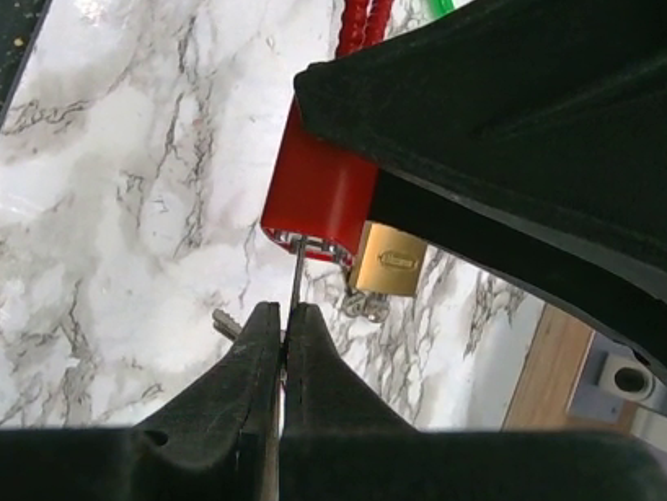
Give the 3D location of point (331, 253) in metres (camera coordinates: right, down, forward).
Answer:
(0.000, 0.001, 0.139)

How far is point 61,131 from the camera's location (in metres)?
0.307

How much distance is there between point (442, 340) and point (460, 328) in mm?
21

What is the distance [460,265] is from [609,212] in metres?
0.401

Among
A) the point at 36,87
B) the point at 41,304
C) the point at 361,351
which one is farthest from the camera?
the point at 361,351

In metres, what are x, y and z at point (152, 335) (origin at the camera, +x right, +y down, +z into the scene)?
(-0.102, 0.048, 0.359)

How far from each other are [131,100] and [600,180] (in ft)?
0.895

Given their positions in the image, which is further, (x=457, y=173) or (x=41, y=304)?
(x=41, y=304)

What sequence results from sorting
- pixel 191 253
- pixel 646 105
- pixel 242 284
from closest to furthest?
pixel 646 105 → pixel 191 253 → pixel 242 284

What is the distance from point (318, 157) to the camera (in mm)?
125

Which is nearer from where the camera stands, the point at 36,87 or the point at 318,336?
the point at 318,336

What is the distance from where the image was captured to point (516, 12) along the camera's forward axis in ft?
0.368

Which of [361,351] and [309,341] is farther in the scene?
[361,351]

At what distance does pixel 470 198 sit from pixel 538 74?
0.024m

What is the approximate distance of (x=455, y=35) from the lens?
11.6cm

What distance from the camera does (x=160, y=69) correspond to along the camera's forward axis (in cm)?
33.0

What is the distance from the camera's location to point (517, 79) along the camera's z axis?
11.1 centimetres

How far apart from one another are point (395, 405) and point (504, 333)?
125mm

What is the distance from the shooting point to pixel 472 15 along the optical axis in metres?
0.114

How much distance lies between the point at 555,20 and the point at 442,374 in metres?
0.427

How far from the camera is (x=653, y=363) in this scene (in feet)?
0.451

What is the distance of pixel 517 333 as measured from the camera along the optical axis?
0.560m

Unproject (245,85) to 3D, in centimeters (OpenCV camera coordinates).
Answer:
(-5.0, -9.4, 36.1)
